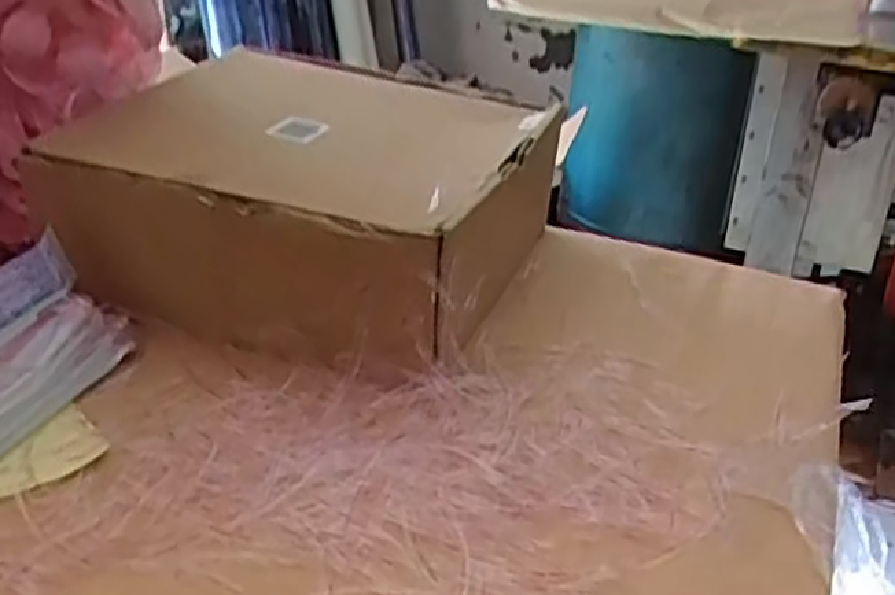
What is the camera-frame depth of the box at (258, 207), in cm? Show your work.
Edges: (23, 153), (538, 241)
Actual span parallel to the image plane ≈ 35.2 cm
Apparent span = sqrt((538 - 23)^2 + (241 - 153)^2) = 522 px
Focal length ≈ 980 px
Distance = focal length * actual span / apparent span = 980 * 35.2 / 522 = 66.1 cm
